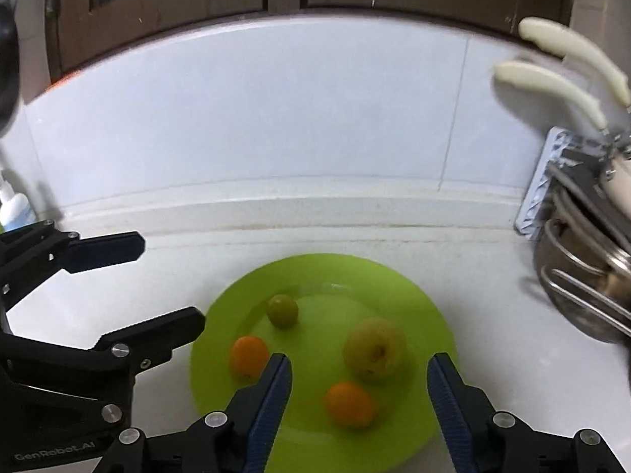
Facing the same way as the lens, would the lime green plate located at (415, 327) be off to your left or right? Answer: right
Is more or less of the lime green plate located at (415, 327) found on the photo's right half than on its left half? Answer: more
